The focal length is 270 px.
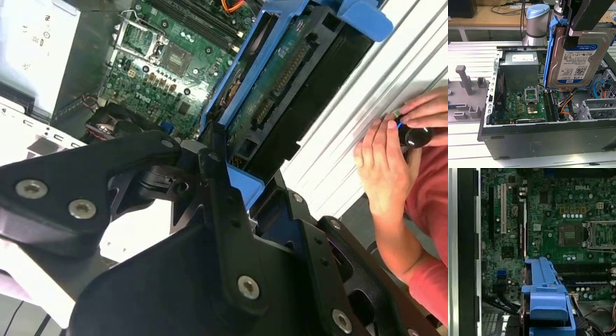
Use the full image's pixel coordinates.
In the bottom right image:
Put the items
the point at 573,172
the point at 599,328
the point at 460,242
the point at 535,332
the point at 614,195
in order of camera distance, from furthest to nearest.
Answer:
the point at 614,195
the point at 599,328
the point at 573,172
the point at 460,242
the point at 535,332

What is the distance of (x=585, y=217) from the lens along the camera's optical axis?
487mm

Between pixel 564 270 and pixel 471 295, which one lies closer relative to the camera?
pixel 471 295

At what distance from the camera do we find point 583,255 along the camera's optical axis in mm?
495

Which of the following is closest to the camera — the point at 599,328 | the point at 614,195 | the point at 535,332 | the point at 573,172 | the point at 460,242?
the point at 535,332

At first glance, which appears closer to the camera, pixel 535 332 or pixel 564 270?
pixel 535 332

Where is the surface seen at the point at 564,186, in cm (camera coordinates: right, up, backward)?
(5.8, 11.8, -48.0)

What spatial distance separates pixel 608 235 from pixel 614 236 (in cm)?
1.1

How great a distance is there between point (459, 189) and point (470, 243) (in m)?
0.07

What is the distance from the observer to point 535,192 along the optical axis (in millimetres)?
479

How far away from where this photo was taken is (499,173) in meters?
0.47

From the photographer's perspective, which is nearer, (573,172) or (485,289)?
(573,172)

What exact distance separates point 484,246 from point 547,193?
0.477ft

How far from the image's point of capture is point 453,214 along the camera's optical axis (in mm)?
492

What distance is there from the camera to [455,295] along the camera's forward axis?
50.8 centimetres

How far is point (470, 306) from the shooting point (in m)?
0.34

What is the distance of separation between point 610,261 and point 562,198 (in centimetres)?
14.4

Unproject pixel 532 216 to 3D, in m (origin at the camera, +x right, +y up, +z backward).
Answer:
(0.001, 0.064, -0.484)

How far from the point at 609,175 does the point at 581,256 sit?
0.15 metres

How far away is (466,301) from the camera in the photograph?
334 millimetres

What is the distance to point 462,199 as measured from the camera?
319 millimetres

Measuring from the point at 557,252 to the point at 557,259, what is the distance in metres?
0.01

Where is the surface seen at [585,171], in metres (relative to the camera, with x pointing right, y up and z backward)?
(0.076, 0.115, -0.382)
